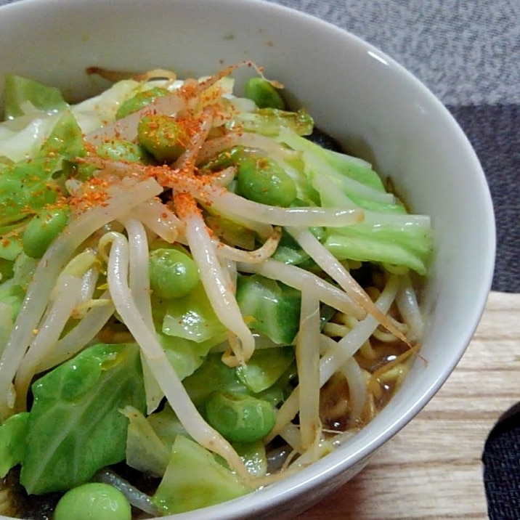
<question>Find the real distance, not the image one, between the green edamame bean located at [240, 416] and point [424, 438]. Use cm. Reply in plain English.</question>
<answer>A straight line from the green edamame bean located at [240, 416] to point [424, 438] would be 5.7 centimeters long.</answer>
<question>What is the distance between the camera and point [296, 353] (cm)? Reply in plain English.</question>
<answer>In this image, the depth of point [296, 353] is roughly 19.9 centimeters.</answer>
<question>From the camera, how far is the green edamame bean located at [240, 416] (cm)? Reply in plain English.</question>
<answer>Along the camera's viewing axis, the green edamame bean located at [240, 416] is 19.0 centimeters out.</answer>
